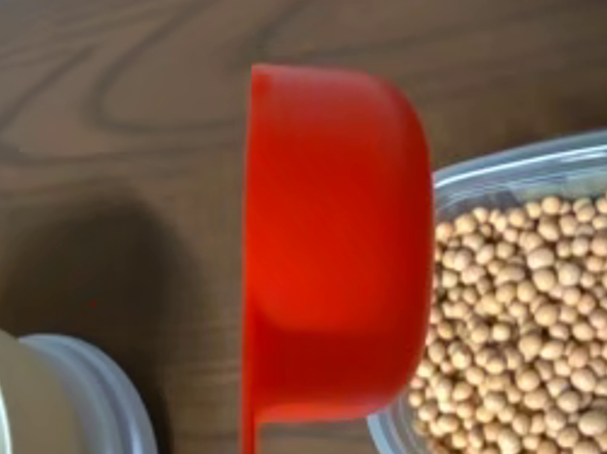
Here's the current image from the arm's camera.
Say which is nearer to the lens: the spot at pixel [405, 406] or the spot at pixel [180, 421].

the spot at pixel [405, 406]

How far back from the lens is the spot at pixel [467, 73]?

roughly 352mm

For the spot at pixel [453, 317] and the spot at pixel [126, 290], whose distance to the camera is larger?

the spot at pixel [126, 290]

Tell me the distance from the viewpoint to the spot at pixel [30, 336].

roughly 412mm

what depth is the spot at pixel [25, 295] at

roughly 449mm

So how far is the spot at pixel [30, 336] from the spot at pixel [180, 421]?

roughly 100mm

